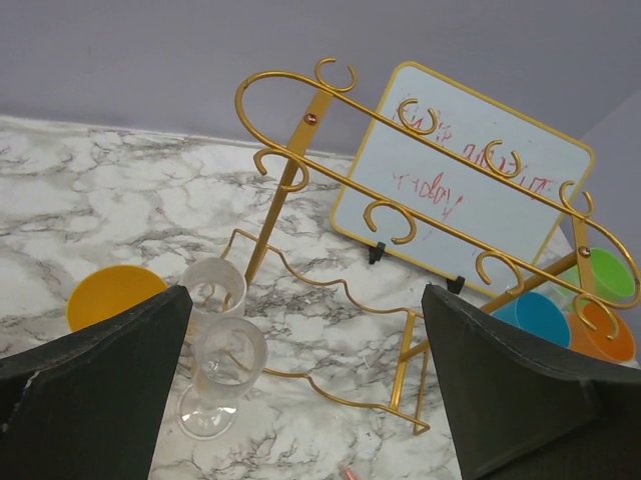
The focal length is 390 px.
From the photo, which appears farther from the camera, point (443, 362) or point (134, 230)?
point (134, 230)

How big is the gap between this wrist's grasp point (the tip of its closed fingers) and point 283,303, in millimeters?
420

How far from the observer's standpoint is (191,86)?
0.608 meters

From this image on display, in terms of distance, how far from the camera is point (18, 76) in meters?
0.547

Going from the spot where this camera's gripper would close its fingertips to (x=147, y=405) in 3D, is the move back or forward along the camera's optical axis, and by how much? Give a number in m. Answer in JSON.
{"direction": "back", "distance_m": 0.036}

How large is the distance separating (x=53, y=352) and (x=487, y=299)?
0.708 m

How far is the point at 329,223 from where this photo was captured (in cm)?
67.3

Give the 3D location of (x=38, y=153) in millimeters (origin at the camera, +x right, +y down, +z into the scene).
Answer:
(-415, -133, 564)

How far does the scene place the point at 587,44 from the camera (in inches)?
26.34

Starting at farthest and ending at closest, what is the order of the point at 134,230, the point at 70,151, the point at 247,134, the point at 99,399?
the point at 247,134 > the point at 70,151 > the point at 134,230 > the point at 99,399

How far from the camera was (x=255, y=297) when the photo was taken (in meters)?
0.553

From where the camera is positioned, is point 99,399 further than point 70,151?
No

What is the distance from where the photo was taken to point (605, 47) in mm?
682

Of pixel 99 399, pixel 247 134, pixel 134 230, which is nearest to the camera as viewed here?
pixel 99 399

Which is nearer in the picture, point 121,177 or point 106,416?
point 106,416

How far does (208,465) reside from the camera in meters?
0.424

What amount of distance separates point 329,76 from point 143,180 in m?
0.335

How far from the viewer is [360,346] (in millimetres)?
563

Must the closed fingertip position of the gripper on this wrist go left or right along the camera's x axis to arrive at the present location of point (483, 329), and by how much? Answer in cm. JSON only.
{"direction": "right", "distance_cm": 4.7}

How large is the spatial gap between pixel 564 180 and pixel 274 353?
52.1cm

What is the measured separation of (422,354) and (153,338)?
1.744 feet

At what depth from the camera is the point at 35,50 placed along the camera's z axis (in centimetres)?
51.9

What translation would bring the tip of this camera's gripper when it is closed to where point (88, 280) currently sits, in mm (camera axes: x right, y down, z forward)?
(-193, 11, 181)

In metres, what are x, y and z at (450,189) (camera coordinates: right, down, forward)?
(0.201, -0.088, 0.624)

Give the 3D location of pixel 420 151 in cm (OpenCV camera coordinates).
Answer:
(14.9, -14.5, 60.8)

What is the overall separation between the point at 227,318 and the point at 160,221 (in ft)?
0.989

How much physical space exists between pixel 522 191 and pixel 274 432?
1.233 ft
